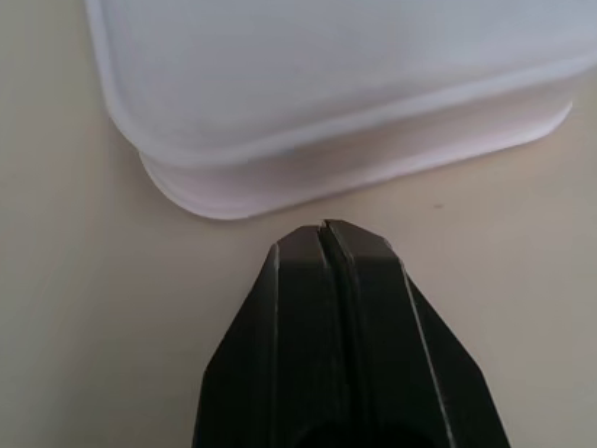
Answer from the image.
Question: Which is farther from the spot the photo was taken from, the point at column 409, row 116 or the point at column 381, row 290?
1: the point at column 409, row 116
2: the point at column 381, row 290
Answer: 1

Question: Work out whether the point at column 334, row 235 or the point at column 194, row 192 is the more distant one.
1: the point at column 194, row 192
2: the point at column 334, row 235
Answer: 1

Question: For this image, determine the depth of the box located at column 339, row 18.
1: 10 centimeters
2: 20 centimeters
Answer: 1

